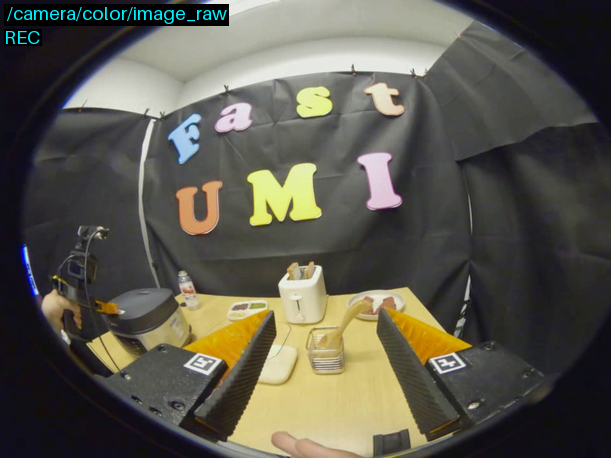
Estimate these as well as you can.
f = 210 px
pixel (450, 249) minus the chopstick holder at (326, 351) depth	18.7 inches
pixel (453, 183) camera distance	31.2 inches
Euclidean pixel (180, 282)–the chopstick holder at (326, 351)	26.9 inches
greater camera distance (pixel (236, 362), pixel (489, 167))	Pixel (489, 167)
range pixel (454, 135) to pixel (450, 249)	26.8 inches
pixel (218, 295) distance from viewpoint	39.0 inches
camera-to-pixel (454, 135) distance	29.2 inches
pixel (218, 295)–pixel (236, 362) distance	42.2 inches
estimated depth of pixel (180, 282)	28.1 inches
